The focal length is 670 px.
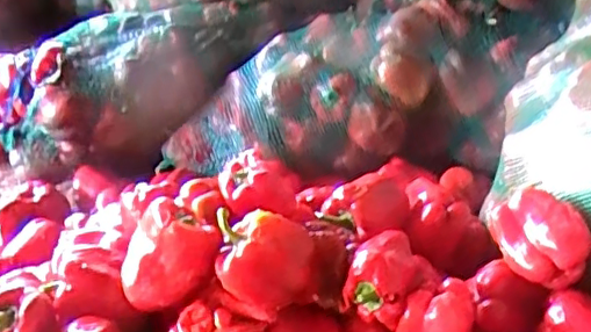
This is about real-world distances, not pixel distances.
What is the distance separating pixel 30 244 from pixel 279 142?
0.450 metres

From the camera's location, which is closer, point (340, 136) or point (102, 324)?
point (102, 324)

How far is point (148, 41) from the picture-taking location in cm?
126.6

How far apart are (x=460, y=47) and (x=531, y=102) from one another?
30.7cm

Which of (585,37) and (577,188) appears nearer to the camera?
(577,188)

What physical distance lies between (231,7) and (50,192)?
1.676 feet

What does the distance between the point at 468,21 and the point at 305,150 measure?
36.8cm

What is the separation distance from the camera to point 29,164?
123.6 cm

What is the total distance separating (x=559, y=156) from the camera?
0.813 metres

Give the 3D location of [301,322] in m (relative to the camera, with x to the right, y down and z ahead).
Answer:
(0.006, 0.165, 0.714)

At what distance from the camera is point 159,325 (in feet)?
2.515

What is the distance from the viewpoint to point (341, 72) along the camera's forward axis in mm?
1114

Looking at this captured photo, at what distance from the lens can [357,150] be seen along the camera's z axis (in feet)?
3.874

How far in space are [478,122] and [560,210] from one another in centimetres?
49.6

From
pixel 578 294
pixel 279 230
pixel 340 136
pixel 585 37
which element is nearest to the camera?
pixel 279 230

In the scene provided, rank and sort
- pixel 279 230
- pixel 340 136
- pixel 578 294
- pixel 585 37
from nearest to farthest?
pixel 279 230, pixel 578 294, pixel 585 37, pixel 340 136

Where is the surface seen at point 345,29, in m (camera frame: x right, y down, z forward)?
(0.095, -0.259, 1.278)

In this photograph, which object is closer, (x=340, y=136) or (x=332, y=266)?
(x=332, y=266)

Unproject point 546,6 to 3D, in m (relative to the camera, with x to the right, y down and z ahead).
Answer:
(0.431, -0.274, 1.155)

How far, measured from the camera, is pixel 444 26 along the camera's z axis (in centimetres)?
119.0

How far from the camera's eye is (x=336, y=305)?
28.43 inches

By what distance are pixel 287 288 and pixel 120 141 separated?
0.667 m

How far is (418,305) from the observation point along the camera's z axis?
690 mm
